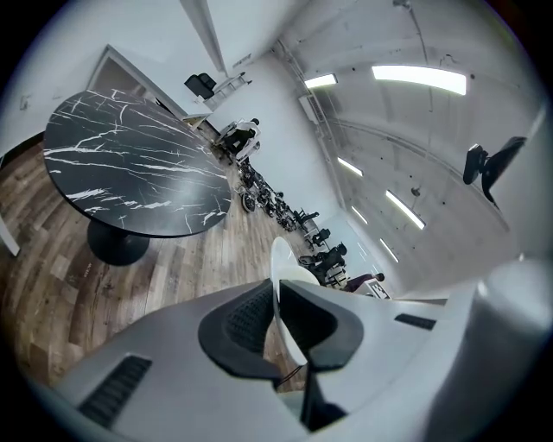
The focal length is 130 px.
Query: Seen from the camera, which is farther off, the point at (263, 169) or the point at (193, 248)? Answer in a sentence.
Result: For the point at (263, 169) versus the point at (193, 248), the deeper object is the point at (263, 169).
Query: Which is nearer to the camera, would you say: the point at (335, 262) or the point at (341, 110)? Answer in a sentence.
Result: Comparing how far the point at (335, 262) and the point at (341, 110) are from the camera, the nearer is the point at (335, 262).
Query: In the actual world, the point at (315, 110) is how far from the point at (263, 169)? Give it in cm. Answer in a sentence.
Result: The point at (315, 110) and the point at (263, 169) are 261 centimetres apart.
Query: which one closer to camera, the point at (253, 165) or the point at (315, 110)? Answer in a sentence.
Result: When the point at (253, 165) and the point at (315, 110) are compared by distance to the camera, the closer is the point at (315, 110).
